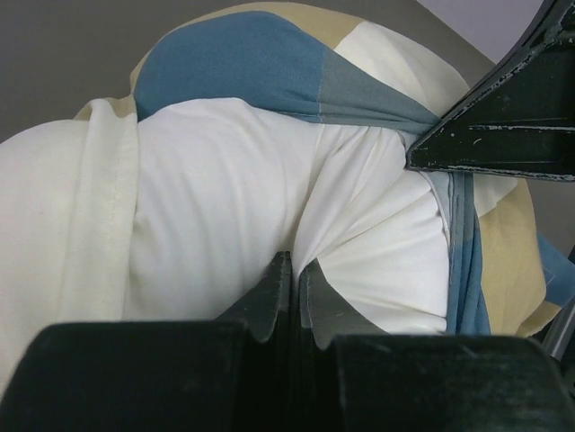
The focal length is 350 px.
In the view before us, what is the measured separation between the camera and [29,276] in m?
0.127

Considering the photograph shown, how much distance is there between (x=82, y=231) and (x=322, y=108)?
12.2 cm

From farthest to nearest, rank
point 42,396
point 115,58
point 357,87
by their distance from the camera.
point 115,58
point 357,87
point 42,396

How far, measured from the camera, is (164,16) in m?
0.459

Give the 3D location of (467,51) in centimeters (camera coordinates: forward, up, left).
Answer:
(55.1, 26.5, -28.2)

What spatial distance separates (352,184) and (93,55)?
404mm

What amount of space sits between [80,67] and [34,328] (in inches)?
15.26

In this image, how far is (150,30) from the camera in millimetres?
446

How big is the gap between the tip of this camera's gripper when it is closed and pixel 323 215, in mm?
25

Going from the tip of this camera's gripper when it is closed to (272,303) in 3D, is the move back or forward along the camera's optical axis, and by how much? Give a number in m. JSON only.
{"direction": "back", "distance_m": 0.057}

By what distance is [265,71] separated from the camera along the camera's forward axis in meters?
0.176

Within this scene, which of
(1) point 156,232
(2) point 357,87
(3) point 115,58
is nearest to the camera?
(1) point 156,232

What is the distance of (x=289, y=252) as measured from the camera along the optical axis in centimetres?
14.8

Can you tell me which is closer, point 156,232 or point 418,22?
point 156,232

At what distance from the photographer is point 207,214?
0.147m

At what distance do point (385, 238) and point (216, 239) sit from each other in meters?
0.078

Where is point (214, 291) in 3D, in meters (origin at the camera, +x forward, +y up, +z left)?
(0.141, -0.028, 0.030)

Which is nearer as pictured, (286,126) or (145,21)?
(286,126)

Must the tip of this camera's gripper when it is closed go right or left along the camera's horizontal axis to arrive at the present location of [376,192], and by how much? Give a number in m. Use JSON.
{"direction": "right", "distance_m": 0.042}

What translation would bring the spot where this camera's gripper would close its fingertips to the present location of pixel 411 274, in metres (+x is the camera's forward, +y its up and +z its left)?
(0.015, -0.006, -0.056)

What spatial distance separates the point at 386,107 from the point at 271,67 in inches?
2.54

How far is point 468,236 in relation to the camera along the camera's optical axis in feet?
0.618

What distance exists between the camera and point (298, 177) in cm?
16.5

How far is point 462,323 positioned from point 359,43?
160 mm

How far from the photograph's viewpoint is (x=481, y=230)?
0.199m

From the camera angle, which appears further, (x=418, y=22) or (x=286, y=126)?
(x=418, y=22)

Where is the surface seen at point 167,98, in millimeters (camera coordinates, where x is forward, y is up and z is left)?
(167, 57, 58)
